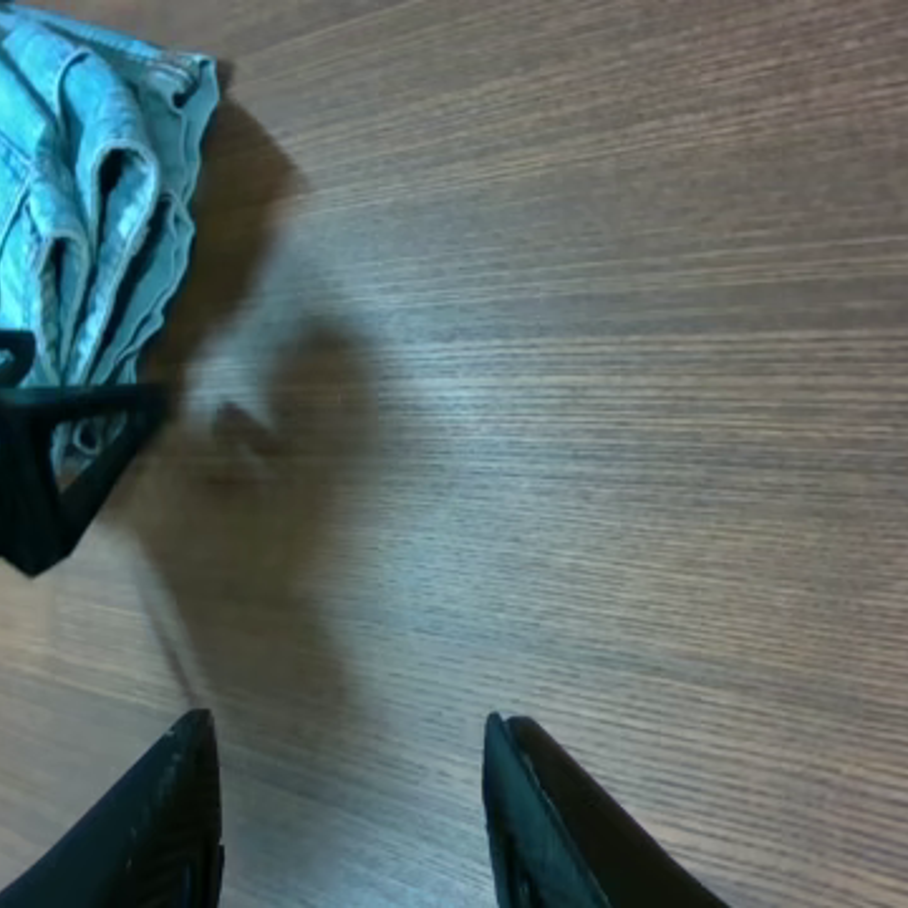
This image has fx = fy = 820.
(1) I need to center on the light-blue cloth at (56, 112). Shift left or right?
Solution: left
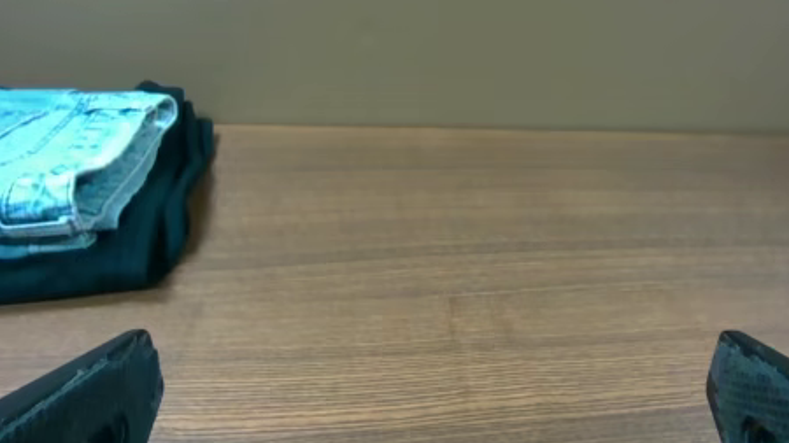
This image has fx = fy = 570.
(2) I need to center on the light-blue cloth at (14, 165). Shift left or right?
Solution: left
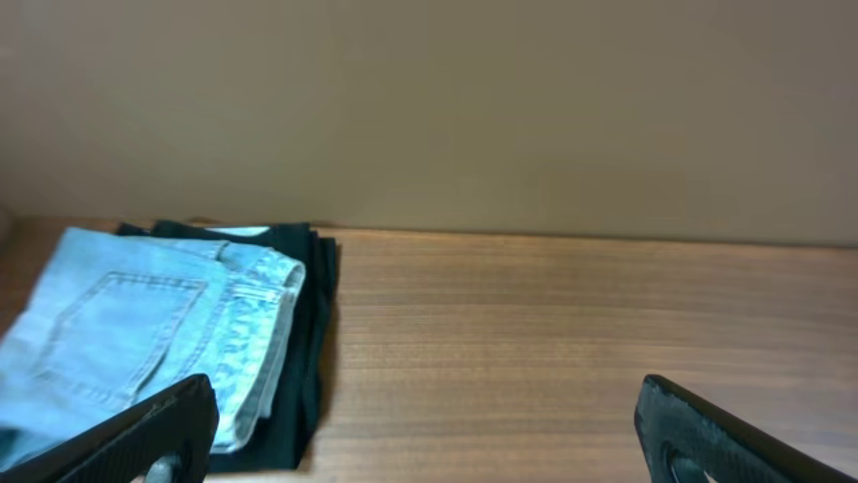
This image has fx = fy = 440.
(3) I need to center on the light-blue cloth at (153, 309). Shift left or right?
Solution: left
